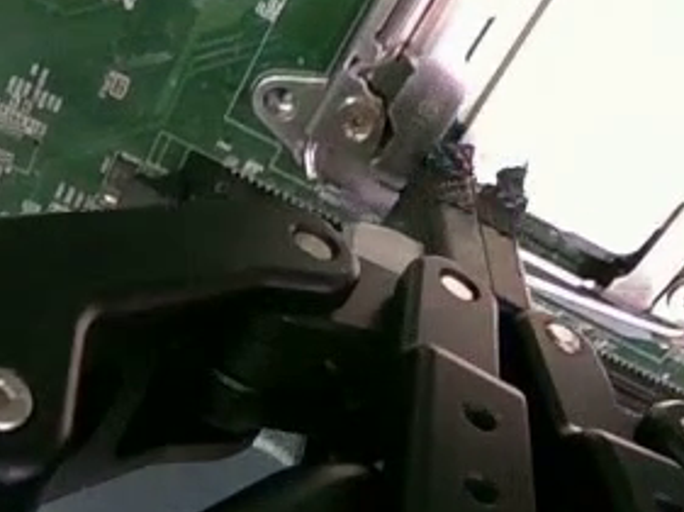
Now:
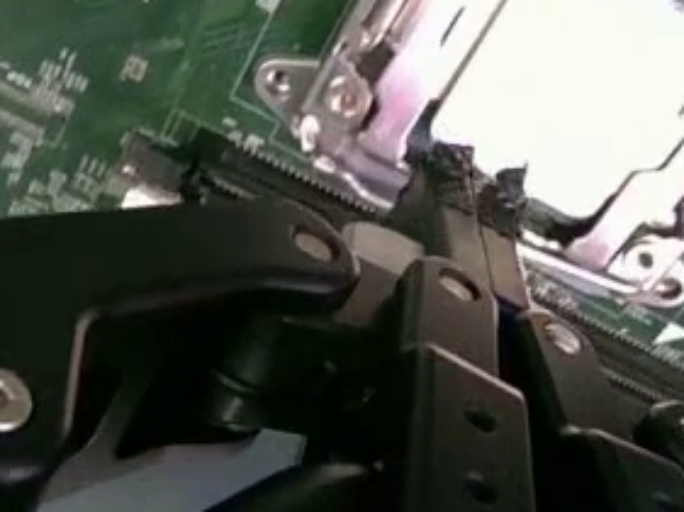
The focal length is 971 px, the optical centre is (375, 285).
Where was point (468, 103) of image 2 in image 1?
[496, 125]
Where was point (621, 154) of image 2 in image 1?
[671, 183]
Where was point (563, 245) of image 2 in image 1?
[601, 284]
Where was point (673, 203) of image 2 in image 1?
out of view
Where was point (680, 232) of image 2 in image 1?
out of view
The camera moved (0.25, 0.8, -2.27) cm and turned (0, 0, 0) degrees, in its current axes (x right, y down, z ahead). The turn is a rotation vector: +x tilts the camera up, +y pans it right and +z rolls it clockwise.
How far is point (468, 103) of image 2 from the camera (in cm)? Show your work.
In image 1: (496, 125)
Lens distortion: small
Corrected for the turn = (496, 125) rotated by (0, 0, 0) degrees = (496, 125)
Parallax in x = 496 − 468 = 28 px
Pixels from centre = 496 − 375 = 121 px
Depth = (focal length × move right − pixels from centre × move ahead) / parallax = (971 × 0.25 − 121 × (-2.27)) / 28 = (242.75 − (-274.67)) / 28 = 517.42 / 28 = 18.5 cm
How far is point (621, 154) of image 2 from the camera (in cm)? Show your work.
In image 1: (671, 183)
Lens distortion: small
Corrected for the turn = (671, 183) rotated by (0, 0, 0) degrees = (671, 183)
Parallax in x = 671 − 621 = 50 px
Pixels from centre = 671 − 375 = 296 px
Depth = (focal length × move right − pixels from centre × move ahead) / parallax = (971 × 0.25 − 296 × (-2.27)) / 50 = (242.75 − (-671.92)) / 50 = 914.67 / 50 = 18.3 cm
